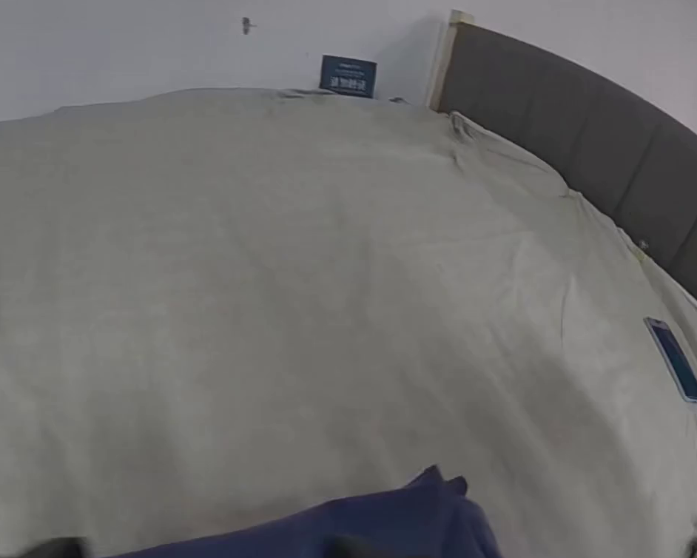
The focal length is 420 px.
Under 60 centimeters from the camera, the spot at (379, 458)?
yes
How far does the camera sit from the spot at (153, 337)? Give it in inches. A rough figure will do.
approx. 11 inches
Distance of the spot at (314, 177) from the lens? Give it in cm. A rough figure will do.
approx. 59 centimeters
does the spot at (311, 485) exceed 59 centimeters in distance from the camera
no
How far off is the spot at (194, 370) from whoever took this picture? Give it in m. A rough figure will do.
approx. 0.28 meters
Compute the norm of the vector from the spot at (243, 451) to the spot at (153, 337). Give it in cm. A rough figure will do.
approx. 12 centimeters
